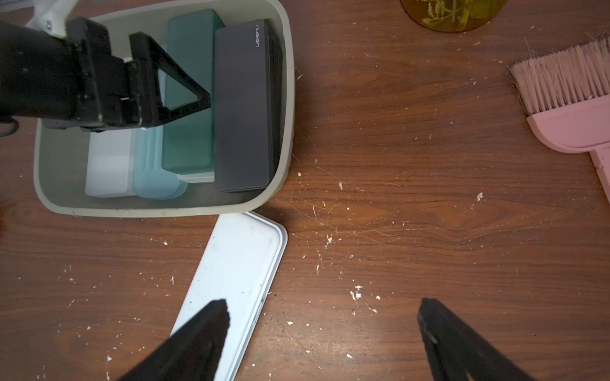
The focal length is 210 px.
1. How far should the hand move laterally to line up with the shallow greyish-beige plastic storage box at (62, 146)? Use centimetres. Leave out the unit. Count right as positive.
-36.9
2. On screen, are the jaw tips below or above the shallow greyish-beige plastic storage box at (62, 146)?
below
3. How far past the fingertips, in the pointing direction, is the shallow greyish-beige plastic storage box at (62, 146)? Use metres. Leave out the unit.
0.242
